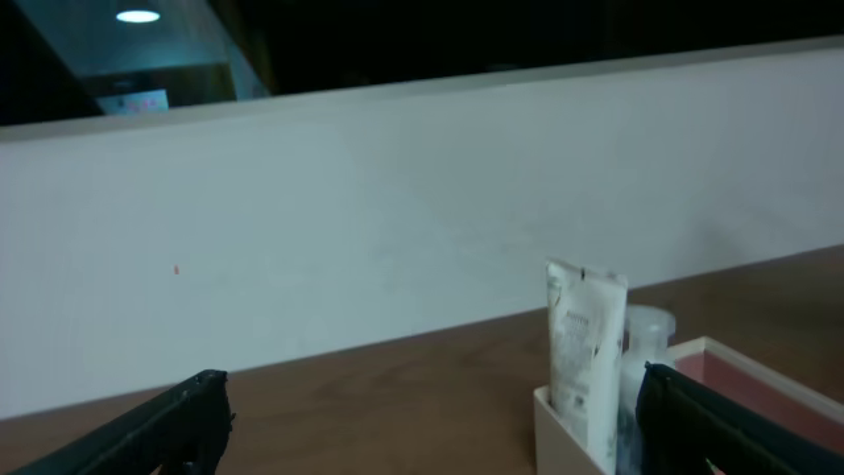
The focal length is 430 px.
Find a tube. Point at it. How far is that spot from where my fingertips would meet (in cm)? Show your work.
Where the fingertips would meet: at (420, 390), depth ≈ 9.5 cm
Tube: at (587, 292), depth ≈ 31.0 cm
Ahead = object depth - fingertip depth = 31.0 - 9.5 = 21.5 cm
Right of the fingertips ≈ 11.9 cm
Down from the fingertips ≈ 0.5 cm
Straight-line distance = sqrt(ahead^2 + right^2 + down^2) = sqrt(21.5^2 + 11.9^2 + 0.5^2) = 24.6 cm
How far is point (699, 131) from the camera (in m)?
0.68
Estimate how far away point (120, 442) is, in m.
0.06
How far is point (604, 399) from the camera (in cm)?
31.9
